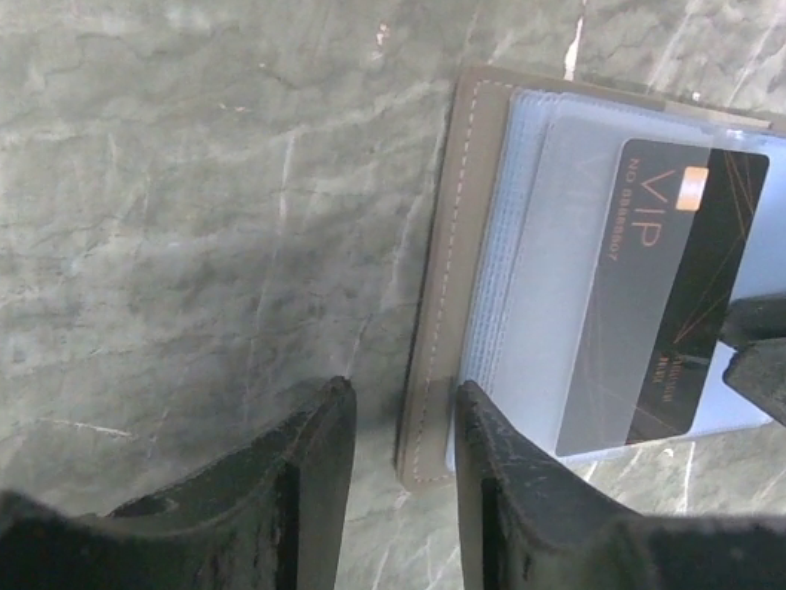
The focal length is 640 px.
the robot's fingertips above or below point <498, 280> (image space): below
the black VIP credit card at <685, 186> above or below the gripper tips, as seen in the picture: above
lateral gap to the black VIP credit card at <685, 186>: 7.2 centimetres to the right
